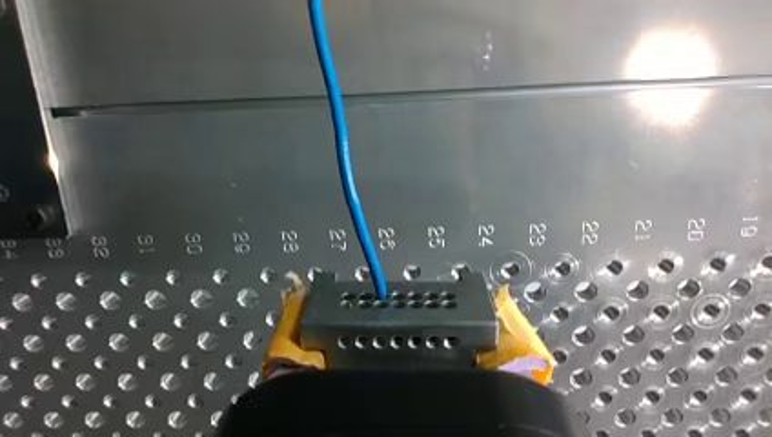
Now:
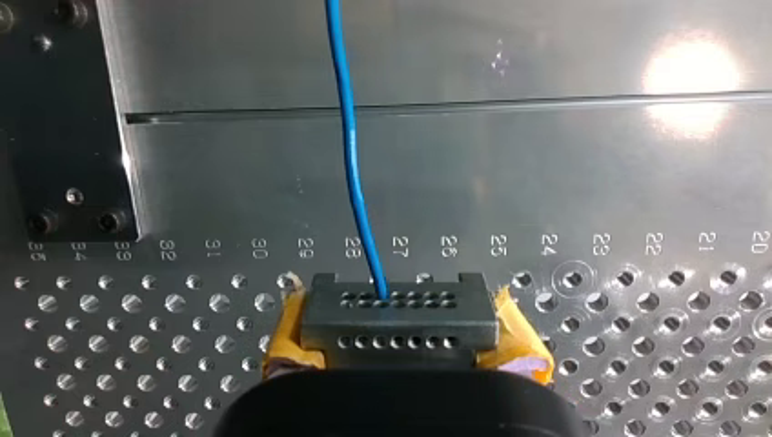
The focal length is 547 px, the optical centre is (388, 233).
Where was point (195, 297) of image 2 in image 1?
[132, 294]
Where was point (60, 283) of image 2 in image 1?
out of view
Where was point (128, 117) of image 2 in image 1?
[53, 111]
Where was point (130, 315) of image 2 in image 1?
[64, 314]
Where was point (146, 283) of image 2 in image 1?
[80, 280]
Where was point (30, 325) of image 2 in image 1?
out of view
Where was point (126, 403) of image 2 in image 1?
[66, 403]
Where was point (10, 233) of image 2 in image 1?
out of view
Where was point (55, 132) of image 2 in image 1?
out of view
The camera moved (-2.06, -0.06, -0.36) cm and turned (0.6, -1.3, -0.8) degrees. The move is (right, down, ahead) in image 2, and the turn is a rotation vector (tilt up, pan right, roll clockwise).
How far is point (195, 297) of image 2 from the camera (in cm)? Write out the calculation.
Match in image 1: (132, 294)
Lens distortion: small
Without the rotation = (132, 294) rotated by (-0.6, 1.3, 0.8) degrees = (146, 296)
Disparity in x = 146 - 195 = -49 px
Pixels from centre = 146 - 388 = -242 px
Depth = (focal length × move right - pixels from centre × move ahead) / disparity = (547 × (-2.06) - (-242) × (-0.36)) / (-49) = (-1126.82 - 87.12) / (-49) = -1213.94 / (-49) = 24.8 cm
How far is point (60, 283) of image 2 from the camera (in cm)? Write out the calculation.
Match in image 1: out of view, so can't triangulate
Depth ≈ 24.4 cm
